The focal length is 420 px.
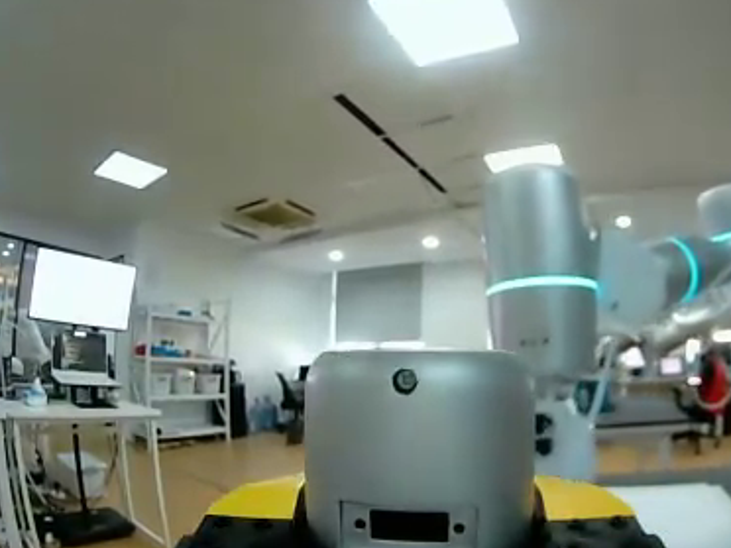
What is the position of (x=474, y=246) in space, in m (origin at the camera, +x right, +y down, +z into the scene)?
(1.393, -0.362, 5.225)

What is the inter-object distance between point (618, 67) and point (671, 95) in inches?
20.36

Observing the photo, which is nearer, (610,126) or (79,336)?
(79,336)

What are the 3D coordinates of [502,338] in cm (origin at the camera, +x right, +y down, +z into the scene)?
(11.1, 5.3, 32.6)

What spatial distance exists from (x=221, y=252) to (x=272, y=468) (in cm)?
304.3

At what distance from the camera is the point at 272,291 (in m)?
6.039

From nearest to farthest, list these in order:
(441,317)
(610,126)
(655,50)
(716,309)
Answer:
(716,309) → (655,50) → (610,126) → (441,317)

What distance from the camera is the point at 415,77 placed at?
2333mm

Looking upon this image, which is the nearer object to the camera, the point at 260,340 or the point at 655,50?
the point at 655,50

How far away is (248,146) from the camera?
3143 mm

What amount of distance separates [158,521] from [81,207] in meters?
3.708

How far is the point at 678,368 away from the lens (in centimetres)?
389.0

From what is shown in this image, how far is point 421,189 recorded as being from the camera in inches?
153.69

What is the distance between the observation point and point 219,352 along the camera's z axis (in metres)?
5.195

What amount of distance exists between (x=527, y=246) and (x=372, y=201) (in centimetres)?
397.7

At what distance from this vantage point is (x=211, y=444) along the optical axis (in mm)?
4256

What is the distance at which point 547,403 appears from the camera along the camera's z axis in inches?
11.70
